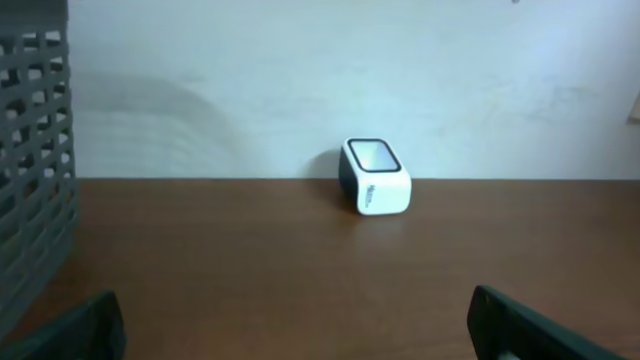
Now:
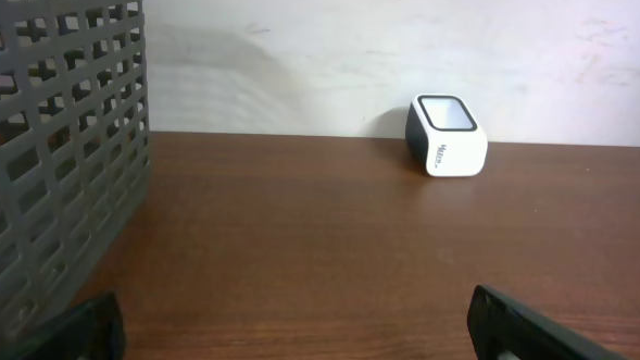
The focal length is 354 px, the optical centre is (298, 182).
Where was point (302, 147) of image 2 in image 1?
[240, 190]
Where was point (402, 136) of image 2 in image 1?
[336, 176]
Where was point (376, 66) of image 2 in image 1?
[308, 112]
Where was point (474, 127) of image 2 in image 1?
[398, 168]
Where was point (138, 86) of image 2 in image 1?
[63, 138]
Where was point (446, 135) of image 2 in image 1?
[374, 176]
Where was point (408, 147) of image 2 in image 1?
[341, 187]
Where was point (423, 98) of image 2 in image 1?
[352, 141]
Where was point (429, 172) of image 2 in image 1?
[361, 211]
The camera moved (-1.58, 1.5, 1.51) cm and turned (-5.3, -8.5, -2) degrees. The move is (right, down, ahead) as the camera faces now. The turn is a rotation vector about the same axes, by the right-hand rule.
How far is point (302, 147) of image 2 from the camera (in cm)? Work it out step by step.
Match in image 1: (240, 190)
Lens distortion: small
Without the rotation = (240, 190) rotated by (5.3, 8.5, 2) degrees = (293, 156)
Shift in x = 293 − 302 = -9 px, too small to triangulate
Depth by eye ≈ 59.4 cm
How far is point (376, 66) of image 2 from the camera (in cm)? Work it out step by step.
Match in image 1: (308, 112)
Lens distortion: small
Without the rotation = (308, 112) rotated by (5.3, 8.5, 2) degrees = (365, 77)
Shift in x = 365 − 376 = -11 px
Pixels from centre = 365 − 298 = 67 px
Depth = (focal length × move right − pixels from centre × move ahead) / shift = (354 × (-1.58) − 67 × 1.51) / (-11) = (-559.32 − 101.17) / (-11) = -660.49 / (-11) = 60.0 cm
